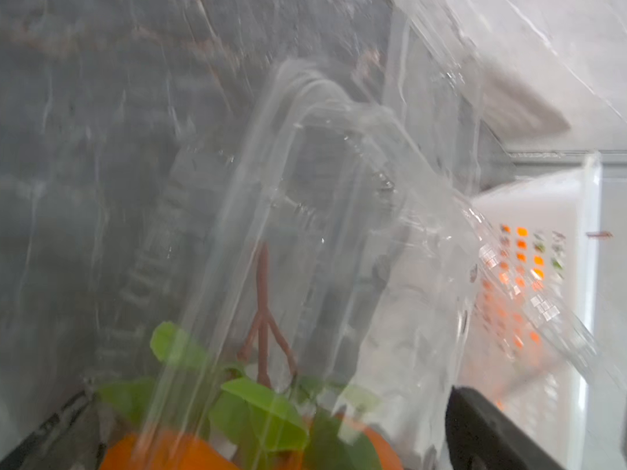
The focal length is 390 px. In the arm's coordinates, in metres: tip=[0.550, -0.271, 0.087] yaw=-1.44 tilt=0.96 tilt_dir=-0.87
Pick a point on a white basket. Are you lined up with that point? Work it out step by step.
White basket: pixel (543, 211)
Going straight down, the gripper lands at: (137, 350)
Offset right in the picture ≈ 0.318 m
Offset up in the picture ≈ 0.036 m
Picture right, in the arm's axes = (cos(yaw), sin(yaw)) = (cos(-1.44), sin(-1.44)) = (0.130, -0.991)
Picture up, in the arm's axes = (-sin(yaw), cos(yaw)) = (0.991, 0.130)
Move = offset right × picture right + offset up × picture up = 0.318 × (0.130, -0.991) + 0.036 × (0.991, 0.130) = (0.077, -0.310) m
Target = tip + move = (0.550, -0.271) + (0.077, -0.310) = (0.627, -0.581) m
Length of the move = √(0.077² + (-0.310)²) = 0.319 m
Lined up (within 0.02 m)? 0.319 ≥ 0.02, so no
